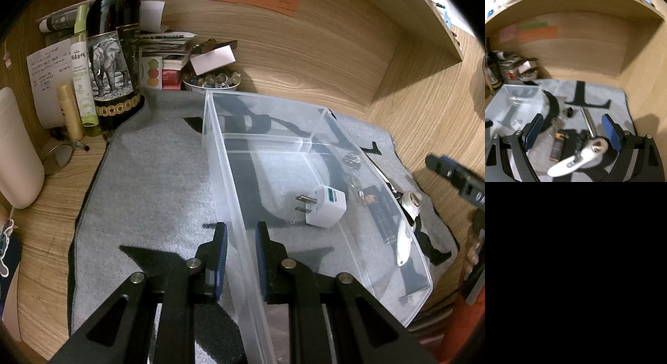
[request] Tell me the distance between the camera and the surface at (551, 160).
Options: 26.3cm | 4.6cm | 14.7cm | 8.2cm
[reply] 14.7cm
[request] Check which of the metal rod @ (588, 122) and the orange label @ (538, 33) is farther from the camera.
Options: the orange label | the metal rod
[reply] the orange label
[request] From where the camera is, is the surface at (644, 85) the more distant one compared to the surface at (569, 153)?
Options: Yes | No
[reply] Yes
